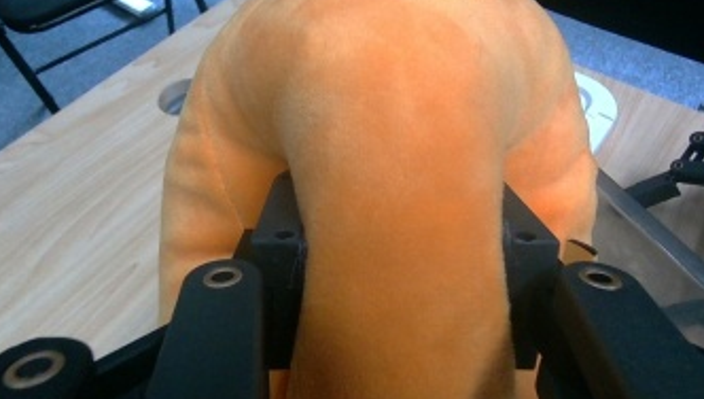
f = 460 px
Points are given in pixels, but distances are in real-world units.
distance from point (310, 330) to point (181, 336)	2cm.
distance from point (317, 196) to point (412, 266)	2cm.
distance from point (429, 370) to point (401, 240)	2cm.
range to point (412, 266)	7cm.
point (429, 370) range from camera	7cm.
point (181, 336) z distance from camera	6cm.
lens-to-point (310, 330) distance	8cm.
